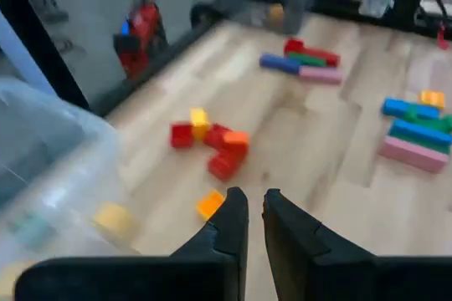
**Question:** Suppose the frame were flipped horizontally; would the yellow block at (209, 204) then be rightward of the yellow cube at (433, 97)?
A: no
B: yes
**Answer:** B

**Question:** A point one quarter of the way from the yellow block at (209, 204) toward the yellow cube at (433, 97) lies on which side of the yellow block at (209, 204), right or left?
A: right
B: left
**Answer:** A

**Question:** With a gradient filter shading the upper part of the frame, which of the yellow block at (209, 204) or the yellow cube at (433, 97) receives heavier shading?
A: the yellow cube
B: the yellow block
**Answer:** A

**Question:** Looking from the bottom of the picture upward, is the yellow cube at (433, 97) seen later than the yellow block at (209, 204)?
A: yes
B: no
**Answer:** A

